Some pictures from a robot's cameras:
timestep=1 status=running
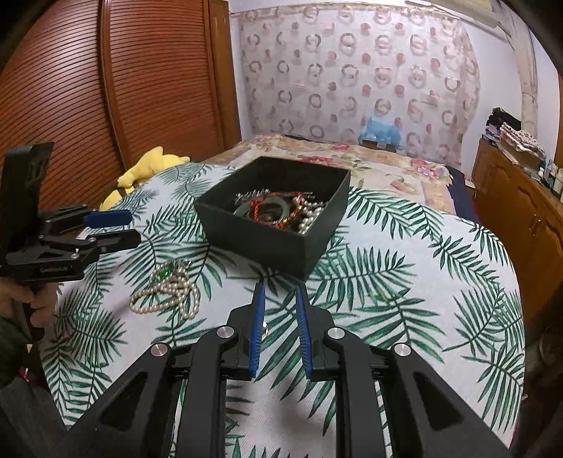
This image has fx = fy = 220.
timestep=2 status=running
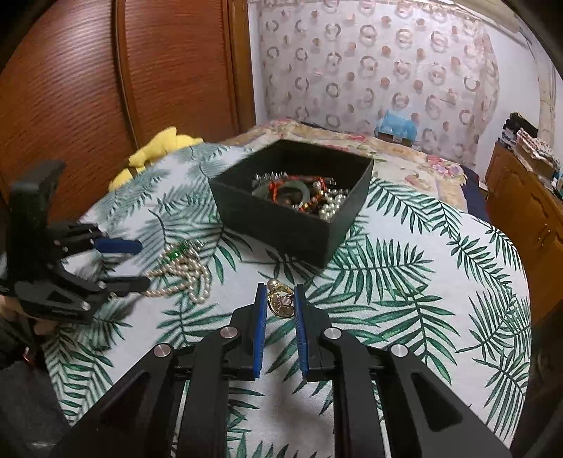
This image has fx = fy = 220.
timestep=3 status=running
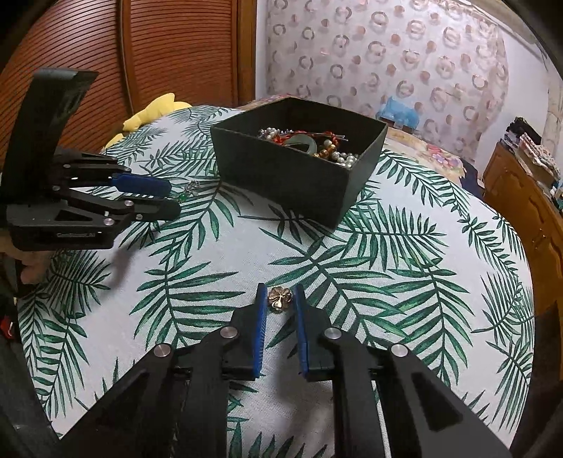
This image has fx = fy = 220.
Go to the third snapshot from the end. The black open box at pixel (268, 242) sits 7in from the camera.
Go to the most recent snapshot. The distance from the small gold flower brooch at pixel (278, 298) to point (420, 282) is 4in.
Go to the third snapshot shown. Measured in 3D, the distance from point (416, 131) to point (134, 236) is 83in.
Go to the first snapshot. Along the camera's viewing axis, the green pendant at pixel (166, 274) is 8in out.
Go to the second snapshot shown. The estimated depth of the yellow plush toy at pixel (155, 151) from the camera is 24in.
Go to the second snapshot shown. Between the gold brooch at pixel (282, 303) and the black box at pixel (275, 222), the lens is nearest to the gold brooch.
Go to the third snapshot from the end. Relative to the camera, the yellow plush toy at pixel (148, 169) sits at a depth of 25in.
